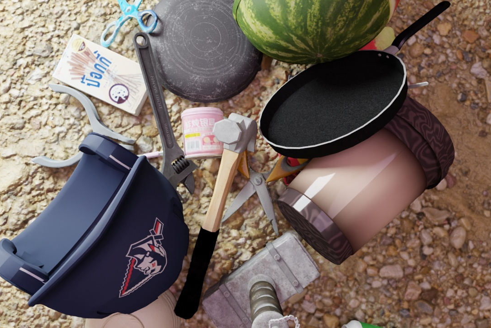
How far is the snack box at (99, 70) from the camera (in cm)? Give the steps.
Edge pixels: (61, 55), (147, 95)
True size ~ 15.8 cm
Apparent size = sqrt((147 - 61)**2 + (95 - 55)**2) = 95 px
Focal length ~ 420 px
Distance = focal length * true size / apparent size = 420 * 15.8 / 95 = 69.9 cm
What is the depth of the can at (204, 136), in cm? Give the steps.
Edge pixels: (202, 107), (202, 158)
True size ~ 8.2 cm
Apparent size = 158 - 107 = 51 px
Distance = focal length * true size / apparent size = 420 * 8.2 / 51 = 67.5 cm
